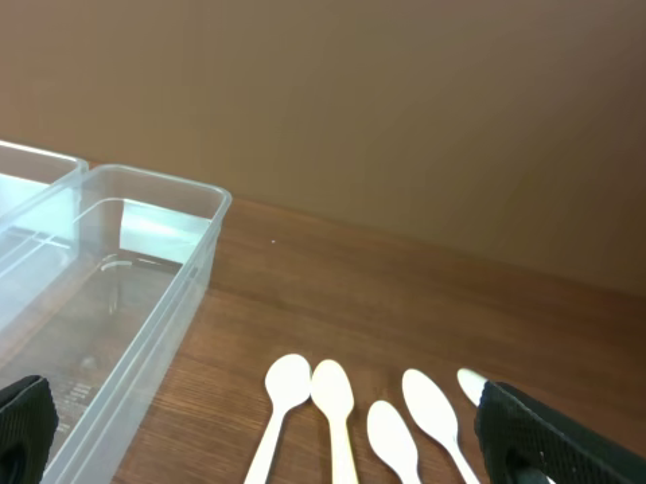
What left/right and up/down correction puts the spoons dead ahead of the jaws?
The offset is 86 mm right and 190 mm down.
Sideways, where's the containers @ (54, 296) compared to the fingertips?
186 mm left, roughly.
